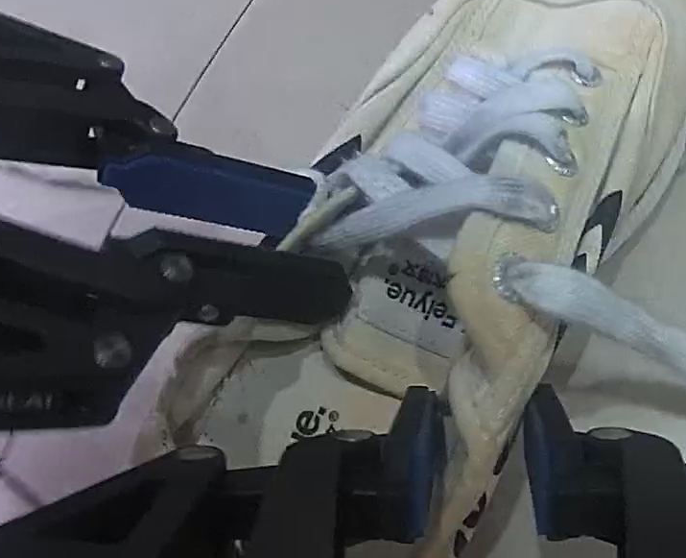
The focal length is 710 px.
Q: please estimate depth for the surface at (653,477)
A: The distance between the lens and the surface at (653,477) is 8cm.
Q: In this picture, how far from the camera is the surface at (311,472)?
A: In this image, the depth of the surface at (311,472) is roughly 9cm.
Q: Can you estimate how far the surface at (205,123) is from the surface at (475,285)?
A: A string stretched from the surface at (475,285) to the surface at (205,123) would measure 14cm.
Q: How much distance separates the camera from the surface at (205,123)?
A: The distance from the camera to the surface at (205,123) is 24cm.
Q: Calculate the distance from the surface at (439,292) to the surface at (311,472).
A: In the real scene, the surface at (439,292) and the surface at (311,472) are separated by 7cm, point to point.
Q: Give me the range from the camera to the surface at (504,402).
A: The depth at the surface at (504,402) is 12cm.
